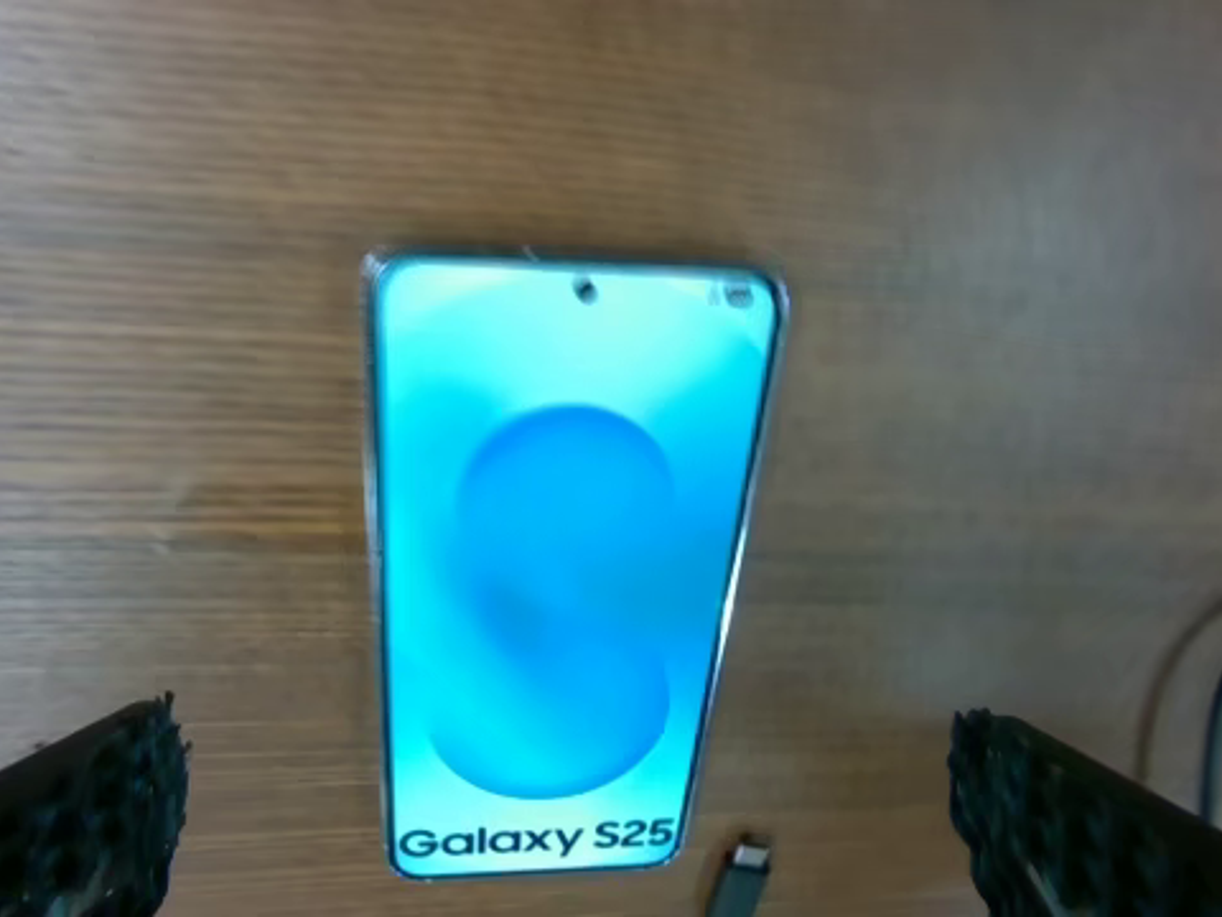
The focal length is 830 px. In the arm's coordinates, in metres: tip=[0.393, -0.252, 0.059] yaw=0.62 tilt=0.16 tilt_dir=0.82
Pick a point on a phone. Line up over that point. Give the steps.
Phone: at (568, 373)
Where the gripper would land: (525, 504)
Gap right in the image ≈ 0.008 m
Gap up in the image ≈ 0.025 m
Image right, in the arm's axes = (cos(yaw), sin(yaw)) = (cos(0.62), sin(0.62)) = (0.814, 0.581)
Image up, in the arm's axes = (-sin(yaw), cos(yaw)) = (-0.581, 0.814)
Move = gap right × image right + gap up × image up = 0.008 × (0.814, 0.581) + 0.025 × (-0.581, 0.814) = (-0.008, 0.025) m
Goal = tip + move = (0.393, -0.252) + (-0.008, 0.025) = (0.385, -0.227) m
Distance to move = √((-0.008)² + 0.025²) = 0.026 m
Lined up before the move (within 0.02 m)? 0.026 ≥ 0.02, so no
